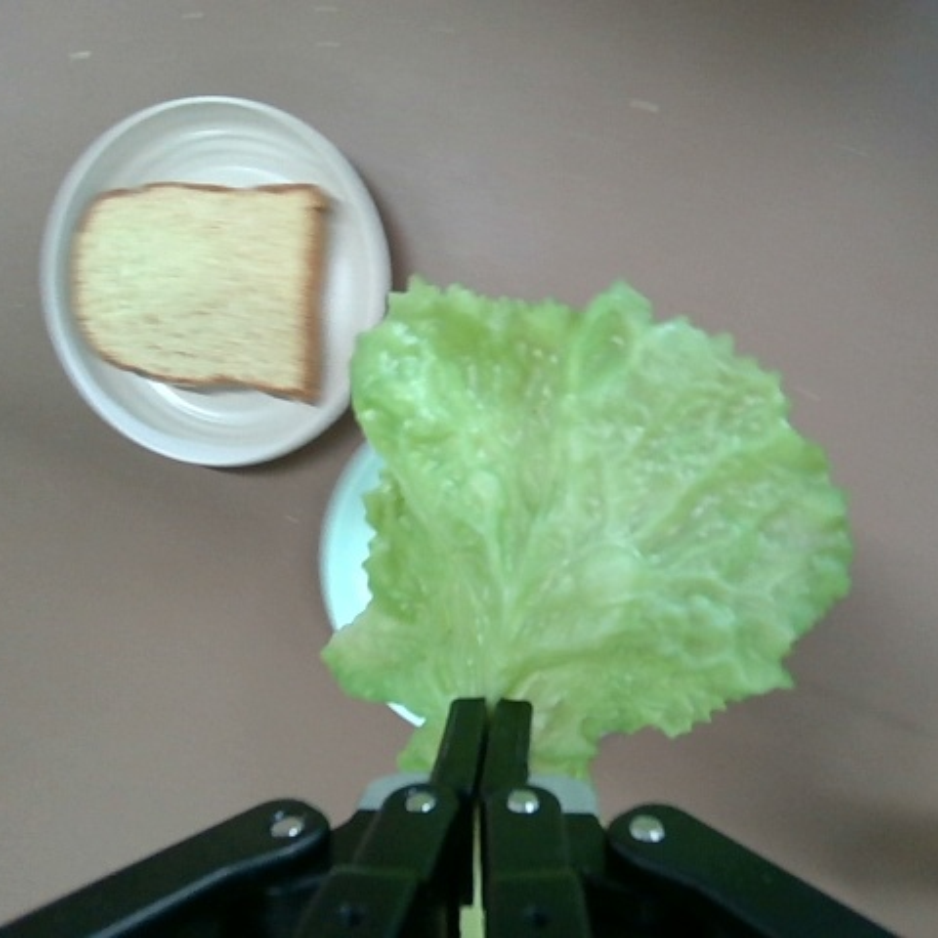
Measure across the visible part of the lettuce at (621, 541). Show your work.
True span ≈ 10.5 cm
Endpoints: (364, 515), (848, 564)
Apparent span = √((848 - 364)² + (564 - 515)²) = 486 px
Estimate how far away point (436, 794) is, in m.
0.12
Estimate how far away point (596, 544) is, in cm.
14.8
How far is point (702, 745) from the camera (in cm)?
42.8
